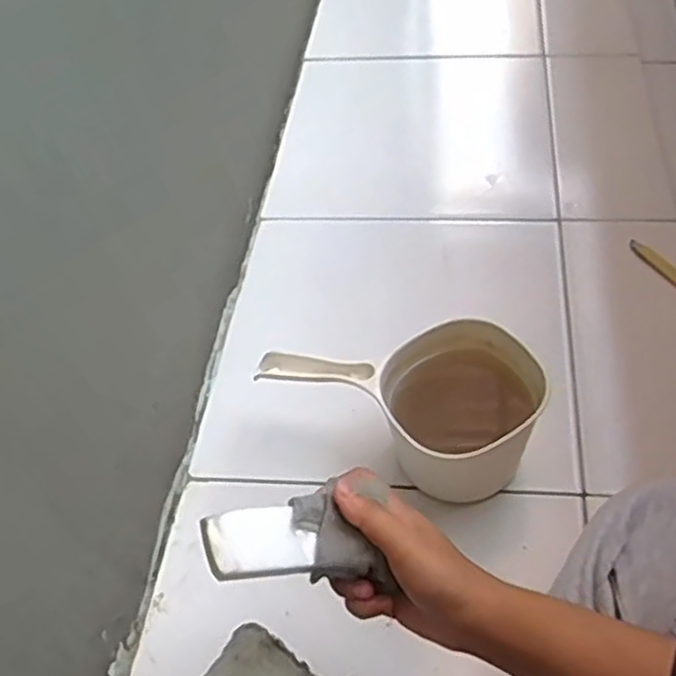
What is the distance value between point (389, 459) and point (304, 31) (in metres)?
0.847

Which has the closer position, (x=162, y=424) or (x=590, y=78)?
(x=162, y=424)

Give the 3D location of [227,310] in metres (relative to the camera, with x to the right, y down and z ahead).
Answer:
(-0.133, -0.032, 0.914)

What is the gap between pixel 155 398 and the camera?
70.3cm

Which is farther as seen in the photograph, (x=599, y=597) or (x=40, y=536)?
(x=40, y=536)

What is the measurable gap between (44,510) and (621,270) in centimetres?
68.6

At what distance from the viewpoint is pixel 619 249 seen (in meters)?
0.897

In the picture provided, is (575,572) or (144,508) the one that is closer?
(575,572)

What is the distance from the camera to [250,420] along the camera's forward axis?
32.00 inches

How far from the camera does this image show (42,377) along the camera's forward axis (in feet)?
1.759

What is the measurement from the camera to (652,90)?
1.105 m

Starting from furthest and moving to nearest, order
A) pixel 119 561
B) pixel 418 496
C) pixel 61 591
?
pixel 418 496 → pixel 119 561 → pixel 61 591

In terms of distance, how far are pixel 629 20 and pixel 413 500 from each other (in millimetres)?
917

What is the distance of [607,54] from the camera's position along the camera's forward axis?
1187 mm

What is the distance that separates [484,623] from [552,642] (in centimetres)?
3.9

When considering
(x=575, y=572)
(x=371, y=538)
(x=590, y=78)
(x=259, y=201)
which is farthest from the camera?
(x=590, y=78)

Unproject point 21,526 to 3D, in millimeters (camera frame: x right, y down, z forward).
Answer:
(-209, 125, 502)

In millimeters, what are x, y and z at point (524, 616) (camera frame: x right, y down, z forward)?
(106, 159, 410)

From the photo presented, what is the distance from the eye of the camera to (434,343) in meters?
0.715

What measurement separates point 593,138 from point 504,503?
0.637m

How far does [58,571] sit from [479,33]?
134.7 centimetres

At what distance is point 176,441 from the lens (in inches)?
29.97

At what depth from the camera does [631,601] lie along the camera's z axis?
0.451 meters
